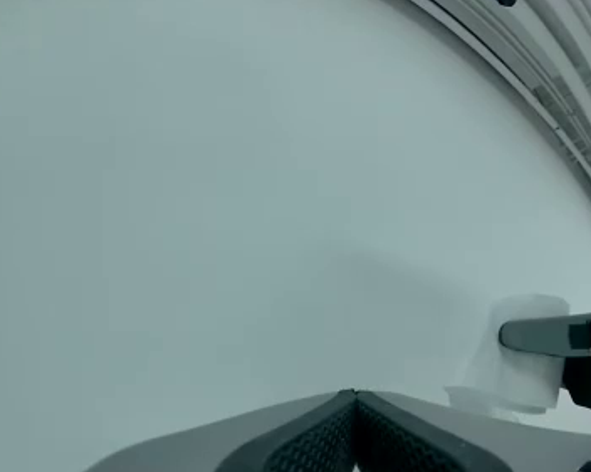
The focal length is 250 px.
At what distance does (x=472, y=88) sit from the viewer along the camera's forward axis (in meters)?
0.825

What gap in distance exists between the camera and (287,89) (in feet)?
1.642

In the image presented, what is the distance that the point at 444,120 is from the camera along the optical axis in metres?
0.657

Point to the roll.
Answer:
(533, 378)

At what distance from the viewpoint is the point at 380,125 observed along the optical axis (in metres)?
0.552

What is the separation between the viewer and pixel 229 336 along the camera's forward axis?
1.090 ft

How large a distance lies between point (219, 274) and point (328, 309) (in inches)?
6.74

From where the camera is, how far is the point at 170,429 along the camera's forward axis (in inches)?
10.64

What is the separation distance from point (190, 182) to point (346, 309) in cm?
31.2

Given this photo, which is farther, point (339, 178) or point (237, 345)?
point (339, 178)

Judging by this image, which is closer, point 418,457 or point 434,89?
point 418,457

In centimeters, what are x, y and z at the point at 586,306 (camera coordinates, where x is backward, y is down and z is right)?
(-71.0, 30.0, 142.0)

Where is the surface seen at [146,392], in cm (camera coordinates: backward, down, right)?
(-28.0, 19.1, -20.2)

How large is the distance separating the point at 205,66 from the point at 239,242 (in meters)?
0.362

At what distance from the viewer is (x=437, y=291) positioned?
456mm

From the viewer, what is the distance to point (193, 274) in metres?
0.347

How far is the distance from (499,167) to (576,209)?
3.135 feet

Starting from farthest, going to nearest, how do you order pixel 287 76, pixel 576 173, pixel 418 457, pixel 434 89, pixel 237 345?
pixel 576 173 > pixel 434 89 > pixel 287 76 > pixel 237 345 > pixel 418 457
